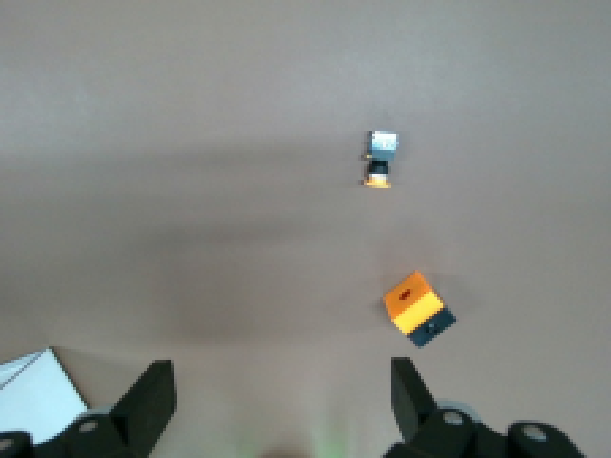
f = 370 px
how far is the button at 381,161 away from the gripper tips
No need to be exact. approximately 16 in
